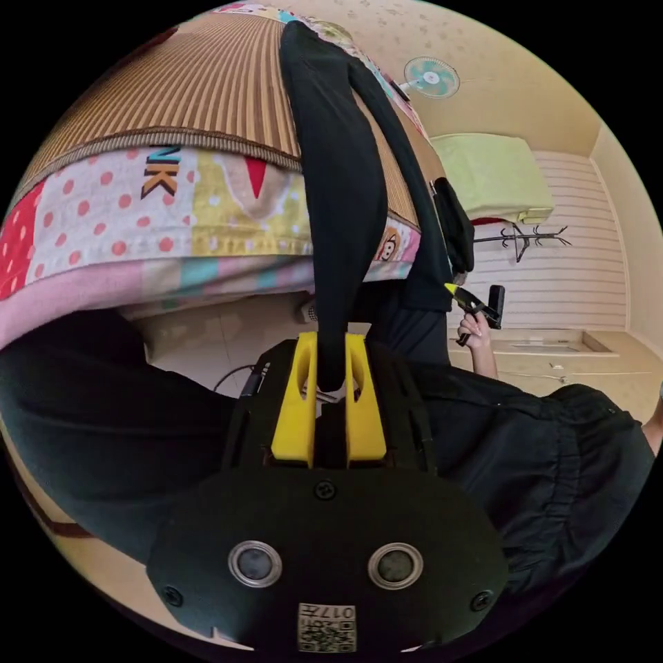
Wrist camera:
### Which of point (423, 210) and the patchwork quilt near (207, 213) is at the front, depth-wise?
The patchwork quilt near (207, 213)

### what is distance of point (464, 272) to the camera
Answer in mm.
686 mm

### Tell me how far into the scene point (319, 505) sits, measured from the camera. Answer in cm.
4.2 cm

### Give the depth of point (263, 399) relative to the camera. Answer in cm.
7.8 cm

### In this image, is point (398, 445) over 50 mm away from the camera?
Yes

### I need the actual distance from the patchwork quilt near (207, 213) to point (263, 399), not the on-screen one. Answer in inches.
4.8 in

